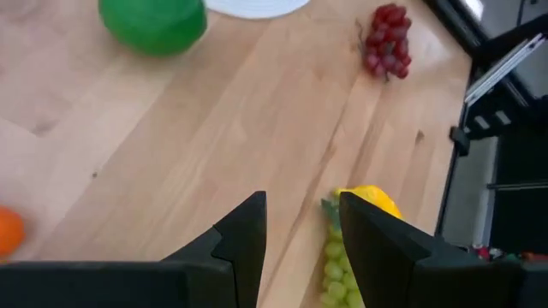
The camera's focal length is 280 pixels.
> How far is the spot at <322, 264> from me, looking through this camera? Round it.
0.31 meters.
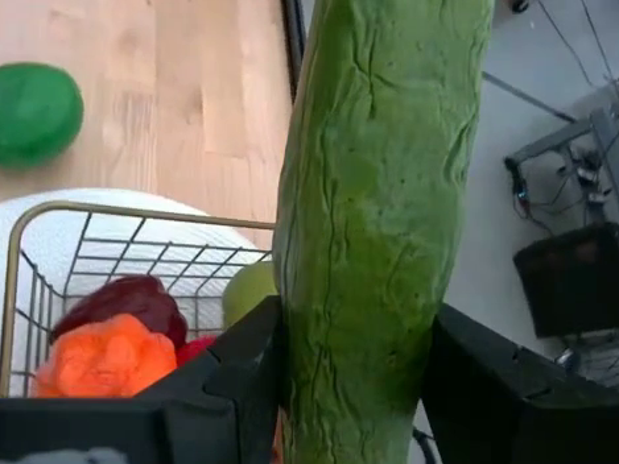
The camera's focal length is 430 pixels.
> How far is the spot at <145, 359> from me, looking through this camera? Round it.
0.23 meters.
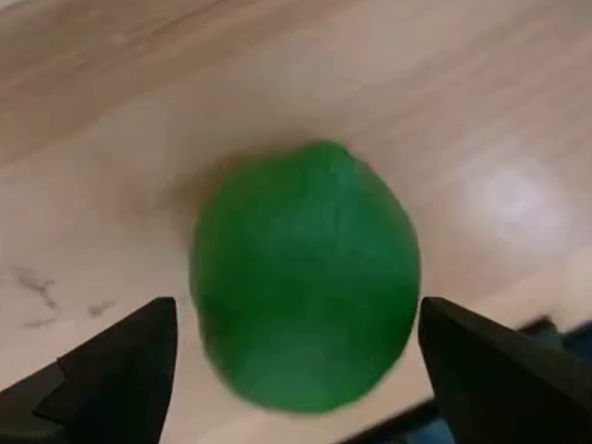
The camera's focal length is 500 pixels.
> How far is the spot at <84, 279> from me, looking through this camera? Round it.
0.12 meters.
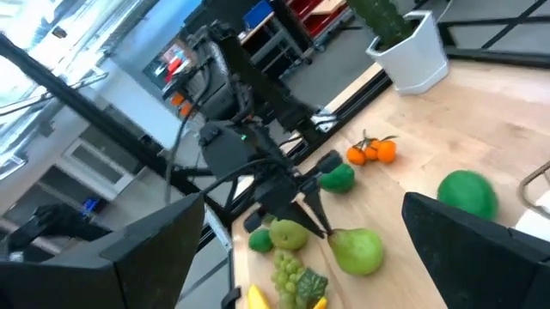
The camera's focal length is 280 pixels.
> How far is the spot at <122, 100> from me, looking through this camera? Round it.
5.12 meters.
